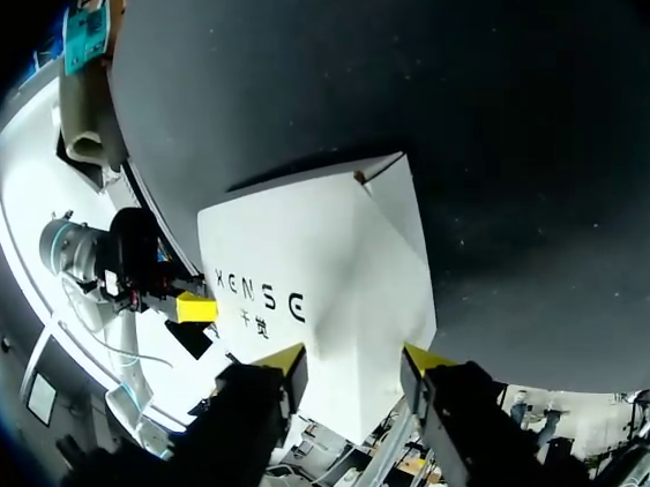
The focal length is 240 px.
- depth from camera for the surface at (535,226)
Give it in inches. Digits only.
= 3.2
- Please tell me the depth of the surface at (374,317) as seen from the camera. Give it in inches. Digits only.
= 4.2
- The surface at (187,404) is how far from the camera? Give it in inches. Digits only.
= 101.1
- So how far away from us is the surface at (469,162) in this picture? Give it in inches. Digits only.
= 3.5
- I want to know how far the surface at (491,263) is from the camera. Give it in inches. Digits only.
= 4.3
